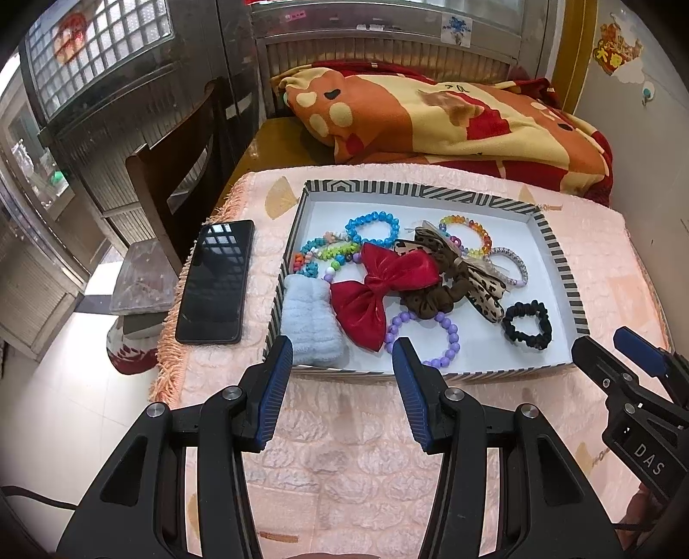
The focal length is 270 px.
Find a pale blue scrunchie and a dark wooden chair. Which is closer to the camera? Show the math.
Pale blue scrunchie: pixel (310, 327), depth ≈ 20.8 cm
Dark wooden chair: pixel (172, 172), depth ≈ 32.8 cm
Depths: 20.8 < 32.8
Answer: pale blue scrunchie
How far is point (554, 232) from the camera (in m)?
0.32
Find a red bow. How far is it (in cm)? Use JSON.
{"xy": [379, 284], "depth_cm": 23.9}
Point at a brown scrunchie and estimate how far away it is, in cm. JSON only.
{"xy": [435, 293], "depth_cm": 23.1}
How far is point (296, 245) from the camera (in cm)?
28.6
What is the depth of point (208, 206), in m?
0.52
